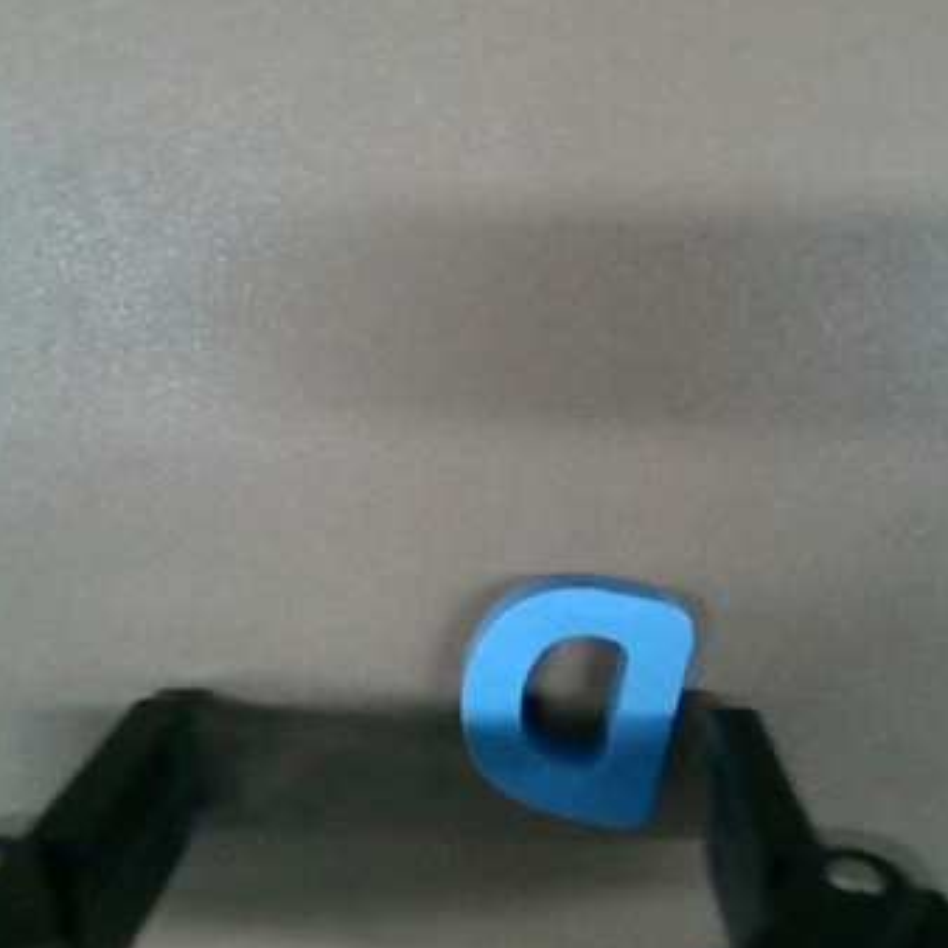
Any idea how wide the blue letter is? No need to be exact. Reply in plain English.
Roughly 0.03 m.
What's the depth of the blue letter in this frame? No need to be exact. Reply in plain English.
Roughly 0.15 m.
